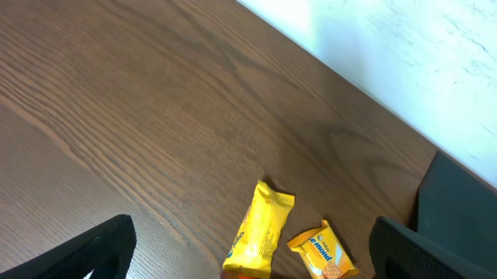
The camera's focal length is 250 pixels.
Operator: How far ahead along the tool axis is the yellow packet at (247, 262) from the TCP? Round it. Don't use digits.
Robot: Fourteen centimetres.
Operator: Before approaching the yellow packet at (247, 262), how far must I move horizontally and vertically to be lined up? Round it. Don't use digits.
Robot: Left by zero centimetres, down by twenty centimetres.
